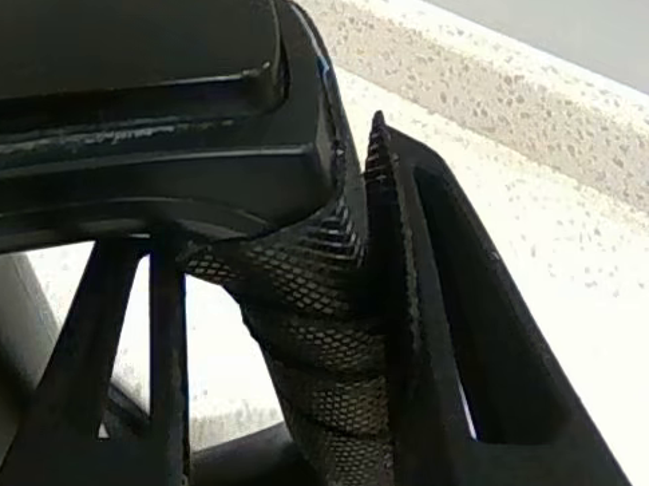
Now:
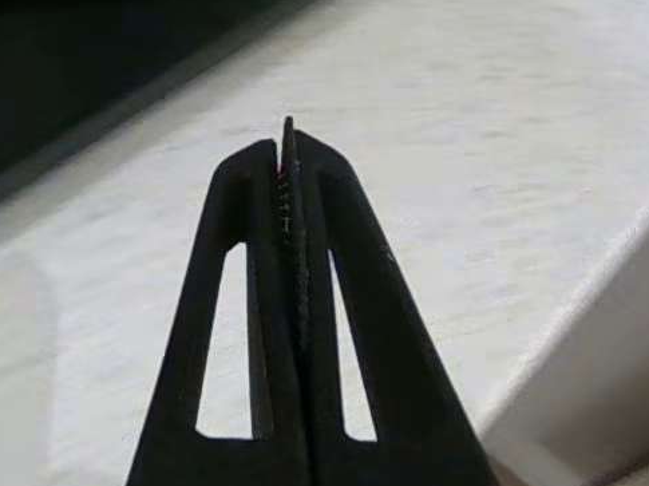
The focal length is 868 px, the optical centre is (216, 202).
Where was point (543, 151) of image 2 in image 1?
out of view
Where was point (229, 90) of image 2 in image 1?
out of view
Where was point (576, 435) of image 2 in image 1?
out of view
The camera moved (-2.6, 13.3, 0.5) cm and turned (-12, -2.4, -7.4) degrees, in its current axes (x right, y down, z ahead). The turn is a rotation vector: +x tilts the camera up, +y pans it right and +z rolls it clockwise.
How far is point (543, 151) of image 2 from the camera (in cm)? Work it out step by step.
In image 1: out of view, so can't triangulate
Estimated depth ≈ 26.2 cm
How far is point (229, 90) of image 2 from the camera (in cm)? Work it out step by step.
In image 1: out of view, so can't triangulate
Estimated depth ≈ 26.6 cm
